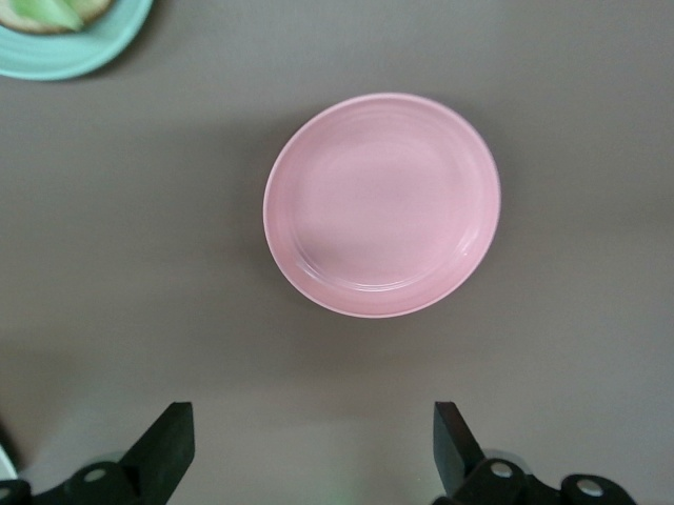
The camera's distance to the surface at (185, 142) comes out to 13.0 inches.
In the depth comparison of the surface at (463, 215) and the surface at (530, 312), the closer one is the surface at (463, 215).
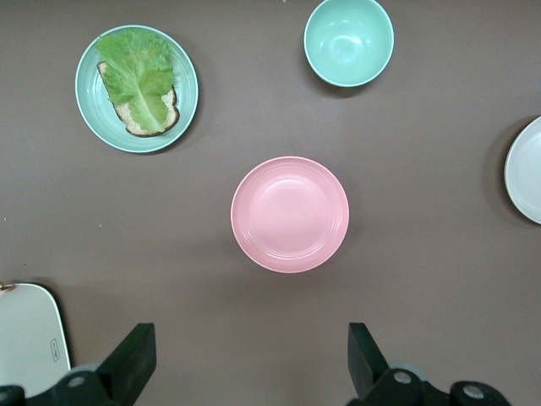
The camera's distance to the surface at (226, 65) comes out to 21.3 inches.
